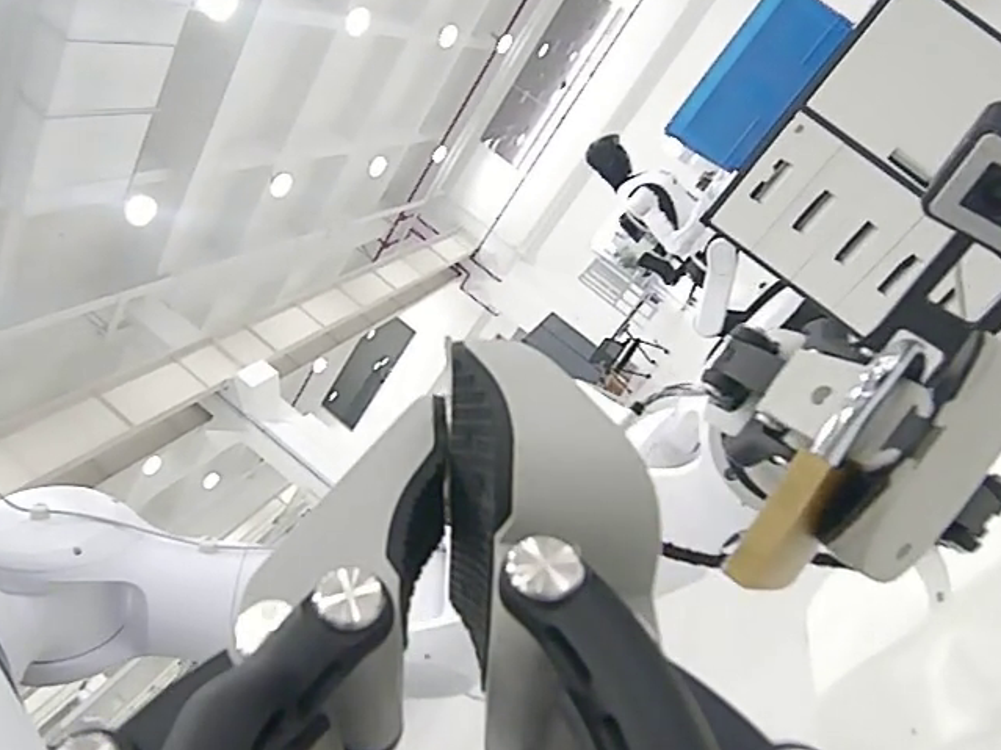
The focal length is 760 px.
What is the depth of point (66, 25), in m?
3.172
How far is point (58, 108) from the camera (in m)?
3.396
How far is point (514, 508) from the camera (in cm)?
9.7
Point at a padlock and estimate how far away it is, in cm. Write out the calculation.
Pixel: (785, 531)
Edges: (752, 587), (915, 336)
Apparent span = sqrt((915 - 752)**2 + (587 - 336)**2) = 299 px
Physical span ~ 6.5 cm
Distance from the camera = focal length * physical span / apparent span = 760 * 6.5 / 299 = 16.5 cm
